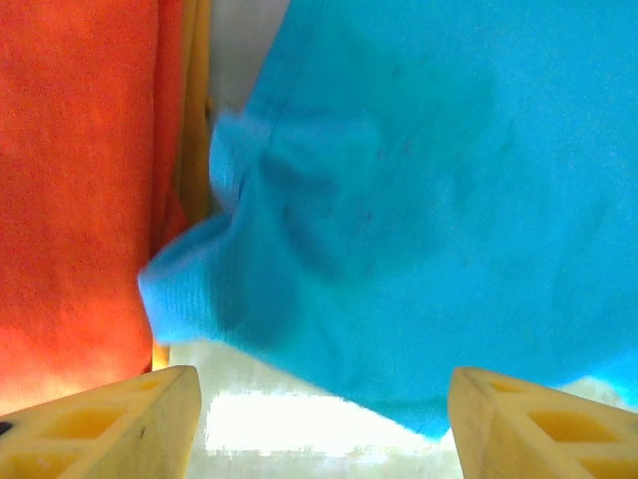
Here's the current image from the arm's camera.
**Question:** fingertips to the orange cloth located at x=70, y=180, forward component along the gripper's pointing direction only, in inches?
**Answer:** I'd say 1.7 inches.

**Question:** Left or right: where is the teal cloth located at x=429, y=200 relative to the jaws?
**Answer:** Right, I think.

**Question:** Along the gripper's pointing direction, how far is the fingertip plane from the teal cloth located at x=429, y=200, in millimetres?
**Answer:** Approximately 111 millimetres.

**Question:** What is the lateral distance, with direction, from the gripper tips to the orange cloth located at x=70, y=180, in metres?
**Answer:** 0.078 metres left, more or less.

